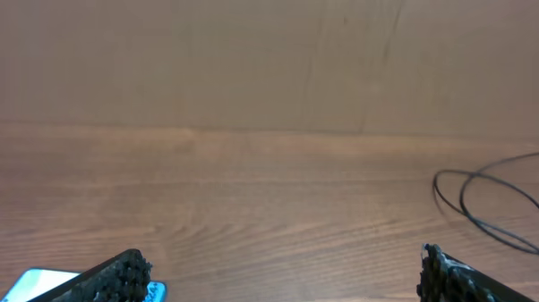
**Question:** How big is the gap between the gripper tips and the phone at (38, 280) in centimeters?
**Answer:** about 36 cm

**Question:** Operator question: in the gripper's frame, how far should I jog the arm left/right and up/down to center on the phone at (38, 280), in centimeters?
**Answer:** 27 cm to the left, 18 cm down

